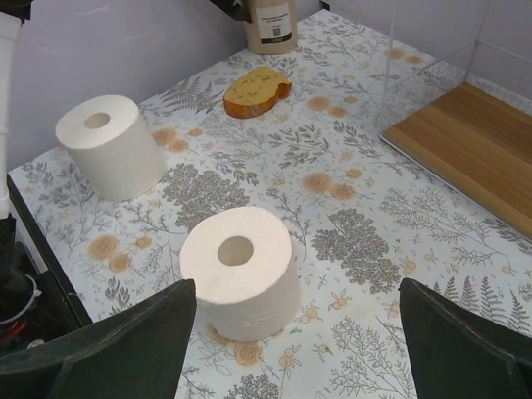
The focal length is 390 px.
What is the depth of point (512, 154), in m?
0.528
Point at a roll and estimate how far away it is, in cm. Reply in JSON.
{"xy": [105, 134], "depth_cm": 48.6}
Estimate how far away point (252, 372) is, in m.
0.400
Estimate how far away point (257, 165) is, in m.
0.575
